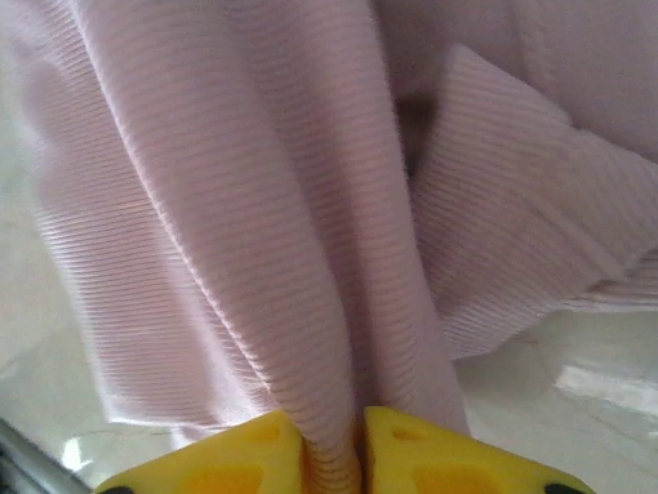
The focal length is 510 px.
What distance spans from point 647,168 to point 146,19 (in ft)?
0.303

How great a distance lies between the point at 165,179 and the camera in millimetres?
77

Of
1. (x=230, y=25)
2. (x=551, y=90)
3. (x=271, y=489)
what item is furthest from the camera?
(x=551, y=90)

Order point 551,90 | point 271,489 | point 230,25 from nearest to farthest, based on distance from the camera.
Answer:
point 271,489 < point 230,25 < point 551,90

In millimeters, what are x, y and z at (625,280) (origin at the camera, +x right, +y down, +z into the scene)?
(61, 7, 103)

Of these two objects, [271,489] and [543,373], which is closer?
[271,489]

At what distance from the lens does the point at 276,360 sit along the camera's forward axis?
7.9cm

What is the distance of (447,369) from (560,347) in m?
0.035

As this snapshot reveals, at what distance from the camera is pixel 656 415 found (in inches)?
4.32

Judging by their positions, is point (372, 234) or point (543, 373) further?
point (543, 373)

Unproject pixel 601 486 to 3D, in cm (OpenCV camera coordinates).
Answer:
(6.5, 5.7, 12.0)

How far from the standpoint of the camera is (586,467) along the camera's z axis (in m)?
0.121

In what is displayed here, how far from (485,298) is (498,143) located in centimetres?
3.4

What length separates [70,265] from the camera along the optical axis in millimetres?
165

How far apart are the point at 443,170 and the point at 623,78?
0.039m

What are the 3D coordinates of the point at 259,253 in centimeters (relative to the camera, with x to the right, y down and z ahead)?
(-1.1, 0.1, 7.8)

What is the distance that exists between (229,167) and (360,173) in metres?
0.024

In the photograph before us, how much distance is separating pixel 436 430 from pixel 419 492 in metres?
0.013

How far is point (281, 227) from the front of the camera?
0.080 m

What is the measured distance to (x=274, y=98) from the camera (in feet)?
0.302

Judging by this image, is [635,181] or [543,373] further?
[543,373]

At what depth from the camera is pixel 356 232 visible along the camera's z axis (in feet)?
0.297

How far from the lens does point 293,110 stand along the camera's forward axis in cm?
9.2
